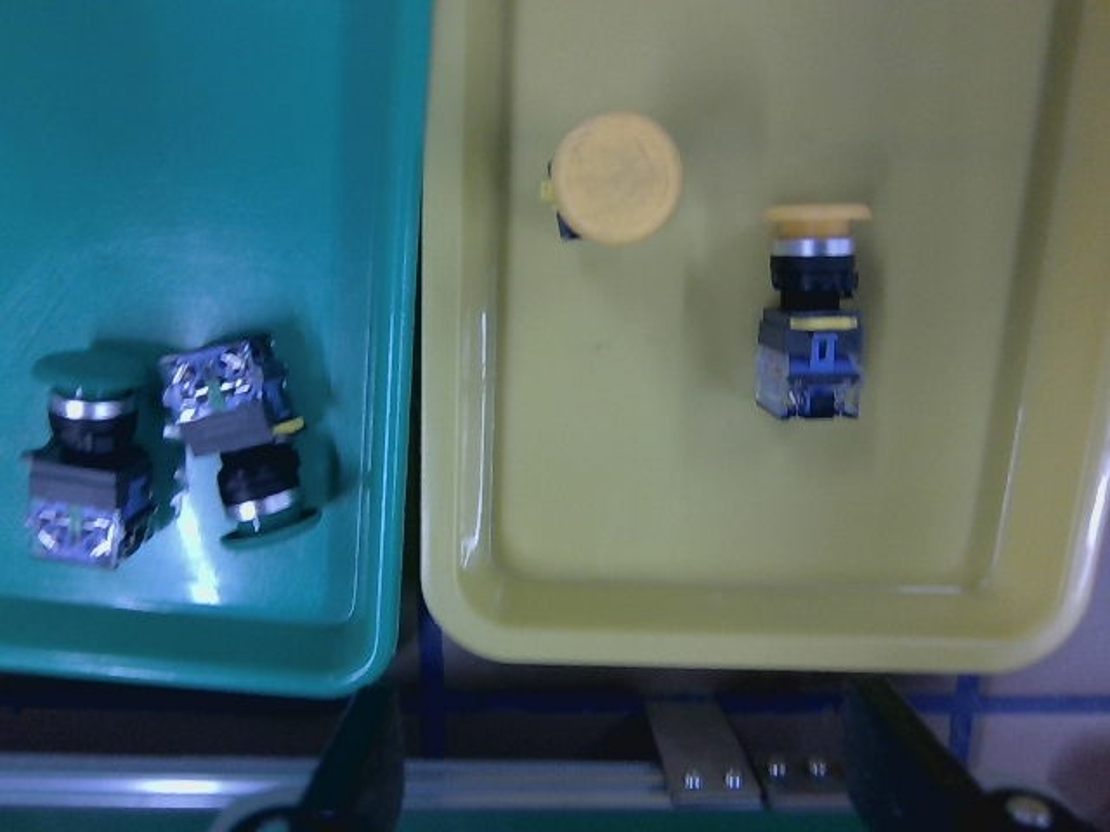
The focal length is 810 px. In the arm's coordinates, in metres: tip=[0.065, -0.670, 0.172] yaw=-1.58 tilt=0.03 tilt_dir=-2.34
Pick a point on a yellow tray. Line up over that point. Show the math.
Yellow tray: at (621, 515)
Where the gripper would land: (578, 502)
Error right in the image: about 0.017 m
Error up in the image: about -0.007 m
Image right, in the arm's axes = (cos(yaw), sin(yaw)) = (cos(-1.58), sin(-1.58)) = (-0.009, -1.000)
Image up, in the arm's axes = (-sin(yaw), cos(yaw)) = (1.000, -0.009)
Move = error right * image right + error up * image up = 0.017 * (-0.009, -1.000) + (-0.007) * (1.000, -0.009) = (-0.007, -0.017) m
Goal = tip + move = (0.065, -0.670) + (-0.007, -0.017) = (0.058, -0.687) m
Length of the move = sqrt((-0.007)^2 + (-0.017)^2) = 0.018 m
Already lined up (within 0.02 m)? 0.018 < 0.02, so yes
